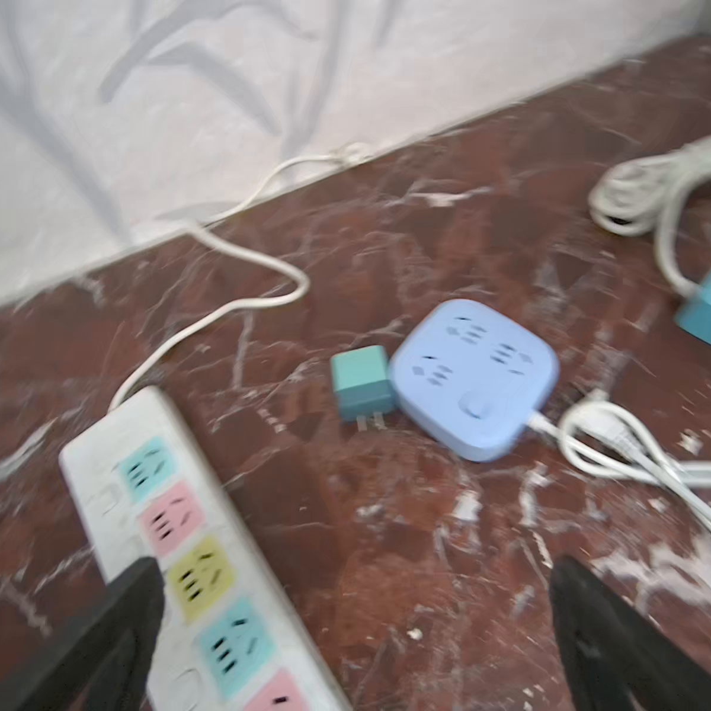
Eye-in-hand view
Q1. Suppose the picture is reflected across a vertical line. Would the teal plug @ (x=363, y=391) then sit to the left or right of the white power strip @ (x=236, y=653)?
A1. left

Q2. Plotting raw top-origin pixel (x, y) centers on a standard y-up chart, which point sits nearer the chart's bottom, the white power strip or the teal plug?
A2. the teal plug

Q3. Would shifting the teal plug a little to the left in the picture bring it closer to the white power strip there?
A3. yes

